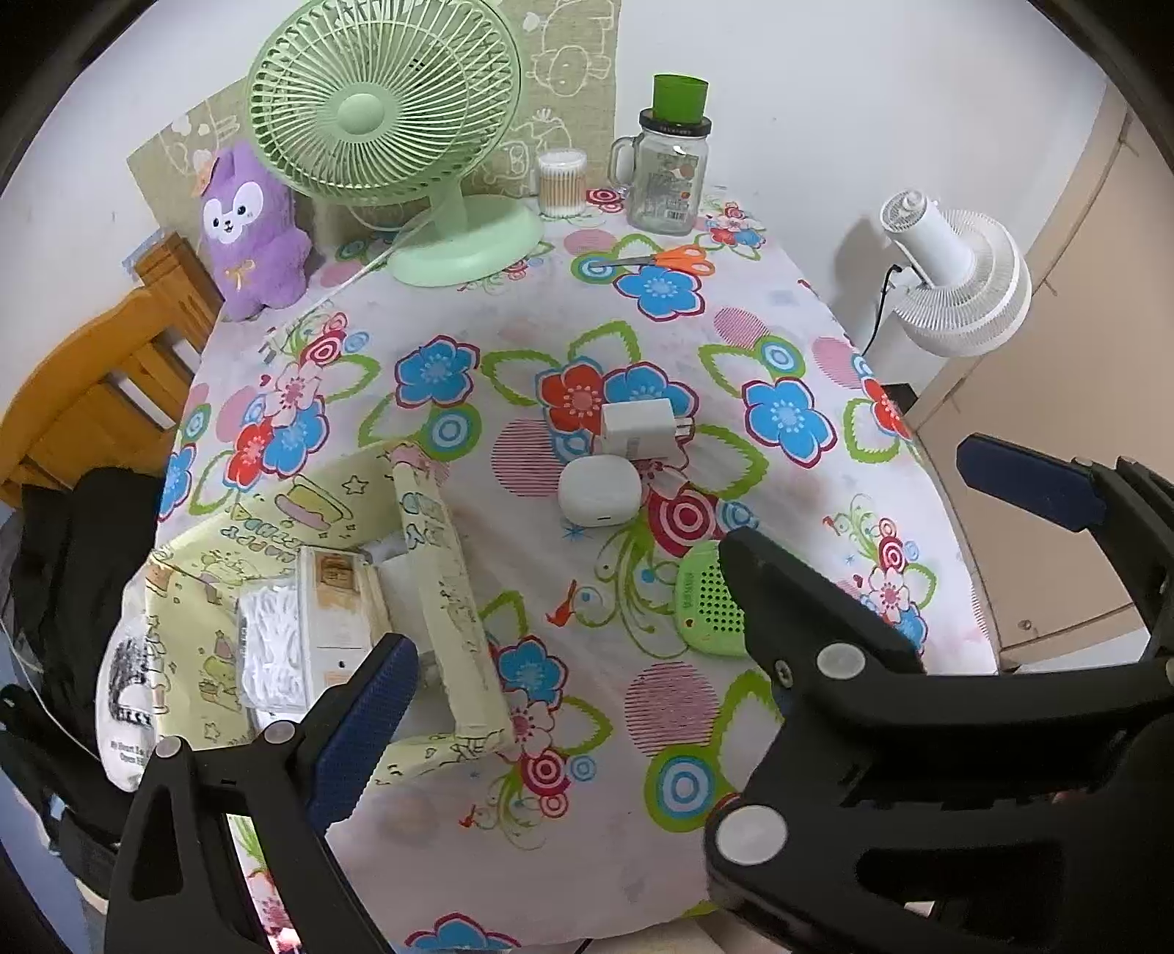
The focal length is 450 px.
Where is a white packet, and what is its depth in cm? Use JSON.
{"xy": [272, 646], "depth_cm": 22.6}
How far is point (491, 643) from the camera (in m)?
0.262
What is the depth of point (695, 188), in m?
0.369
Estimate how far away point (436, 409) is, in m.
0.329
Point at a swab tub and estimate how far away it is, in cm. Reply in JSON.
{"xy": [562, 184], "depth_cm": 40.2}
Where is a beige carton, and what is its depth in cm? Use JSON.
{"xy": [338, 617], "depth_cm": 22.8}
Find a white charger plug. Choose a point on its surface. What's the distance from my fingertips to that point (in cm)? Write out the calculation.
Where the fingertips would meet: at (590, 629), depth ≈ 13.1 cm
White charger plug: at (639, 430), depth ≈ 28.0 cm
Ahead = object depth - fingertip depth = 28.0 - 13.1 = 14.9 cm
Right of the fingertips ≈ 3.0 cm
Down from the fingertips ≈ -8.7 cm
Distance = √(ahead² + right² + down²) = √(14.9² + 3.0² + (-8.7)²) = 17.5 cm
